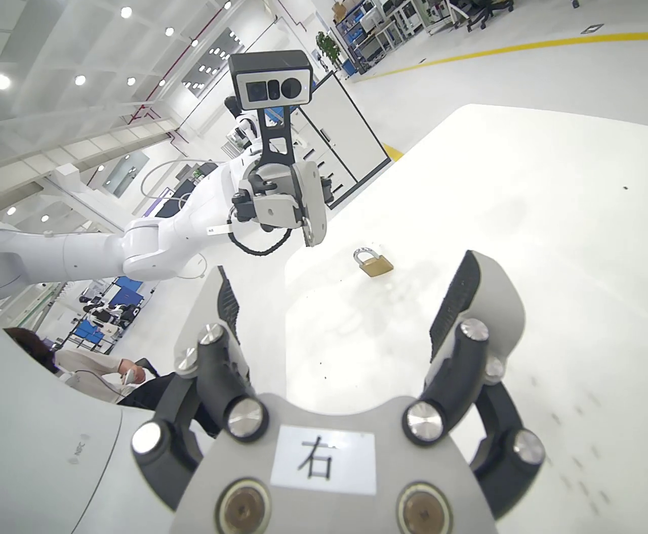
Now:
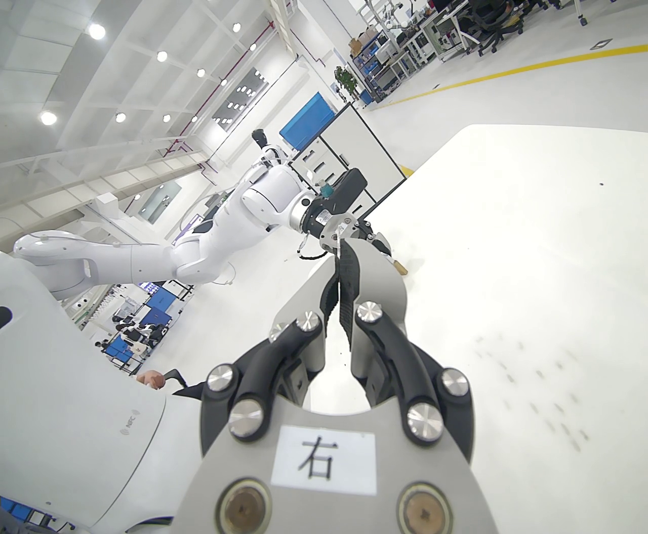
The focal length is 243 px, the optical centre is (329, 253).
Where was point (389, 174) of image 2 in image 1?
[372, 153]
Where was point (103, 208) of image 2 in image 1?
[63, 180]
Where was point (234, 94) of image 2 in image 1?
[206, 56]
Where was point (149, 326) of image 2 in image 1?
[119, 307]
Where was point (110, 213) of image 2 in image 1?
[71, 186]
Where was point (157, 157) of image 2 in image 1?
[121, 124]
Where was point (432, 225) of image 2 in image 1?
[424, 219]
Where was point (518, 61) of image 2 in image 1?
[506, 40]
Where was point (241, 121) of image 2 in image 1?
[213, 87]
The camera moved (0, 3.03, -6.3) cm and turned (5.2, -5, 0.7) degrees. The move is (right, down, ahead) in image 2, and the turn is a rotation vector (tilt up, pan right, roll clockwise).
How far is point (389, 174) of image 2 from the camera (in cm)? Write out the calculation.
Same point in image 1: (372, 153)
Lens distortion: small
Corrected for the turn = (372, 153) rotated by (-5.2, 5, -0.7) degrees = (391, 176)
Disparity in x = 391 - 389 = 2 px, too small to triangulate
Depth by eye ≈ 213.7 cm
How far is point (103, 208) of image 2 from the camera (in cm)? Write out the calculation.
Same point in image 1: (63, 180)
Lens distortion: too large to triangulate
Depth by eye ≈ 399.9 cm
